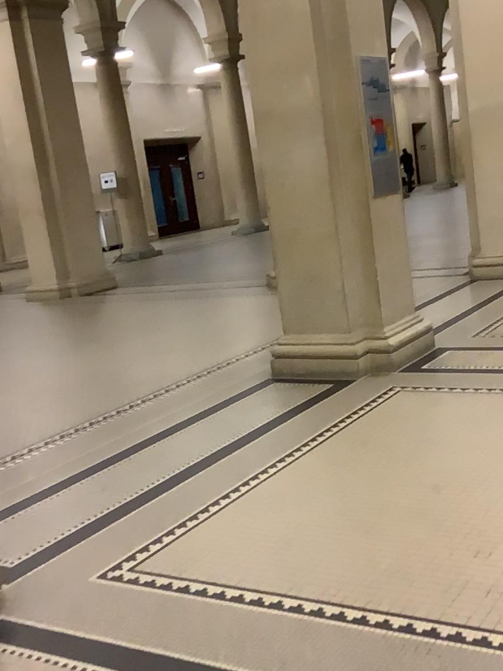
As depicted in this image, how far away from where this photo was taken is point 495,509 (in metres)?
3.49

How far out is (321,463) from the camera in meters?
4.32

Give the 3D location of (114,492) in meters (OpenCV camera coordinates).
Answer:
(-0.65, 0.75, 4.30)

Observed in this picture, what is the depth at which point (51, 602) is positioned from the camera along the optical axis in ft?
10.7

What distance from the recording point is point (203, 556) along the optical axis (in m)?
3.46

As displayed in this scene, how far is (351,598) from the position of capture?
2.95m

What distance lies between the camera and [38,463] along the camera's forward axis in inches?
193

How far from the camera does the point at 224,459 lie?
4582mm

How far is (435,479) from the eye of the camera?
12.8ft

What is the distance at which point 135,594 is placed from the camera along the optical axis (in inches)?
127
